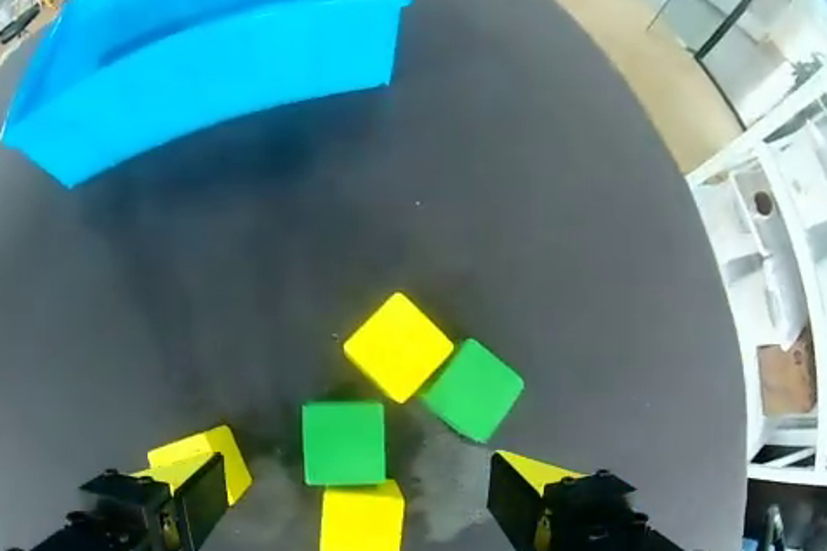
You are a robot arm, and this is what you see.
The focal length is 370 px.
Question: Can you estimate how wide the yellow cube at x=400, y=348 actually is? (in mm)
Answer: approx. 30 millimetres

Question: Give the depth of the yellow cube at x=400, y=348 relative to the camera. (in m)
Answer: approx. 0.130 metres

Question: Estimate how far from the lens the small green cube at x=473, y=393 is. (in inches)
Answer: approx. 5.1 inches

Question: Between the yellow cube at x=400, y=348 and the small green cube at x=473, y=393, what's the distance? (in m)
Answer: approx. 0.032 metres

